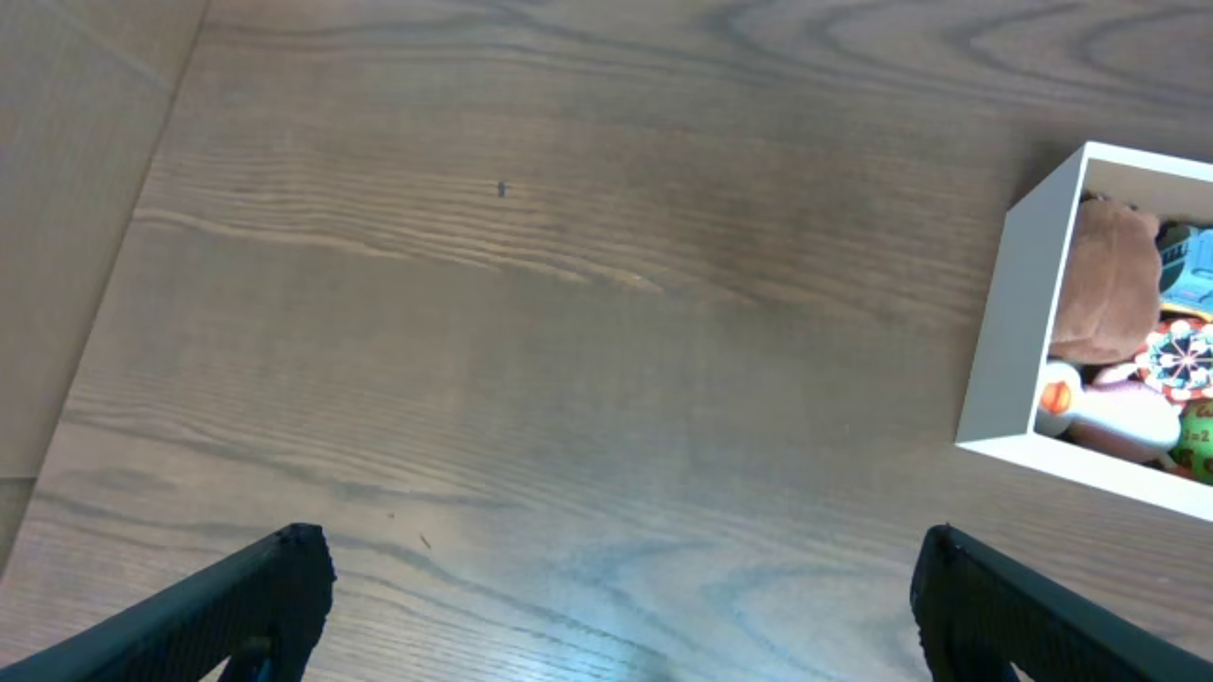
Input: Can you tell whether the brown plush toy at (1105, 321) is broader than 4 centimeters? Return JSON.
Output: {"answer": true}
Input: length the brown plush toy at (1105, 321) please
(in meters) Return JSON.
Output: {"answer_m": 0.096}
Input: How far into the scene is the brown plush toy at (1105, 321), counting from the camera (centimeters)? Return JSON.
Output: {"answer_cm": 37.1}
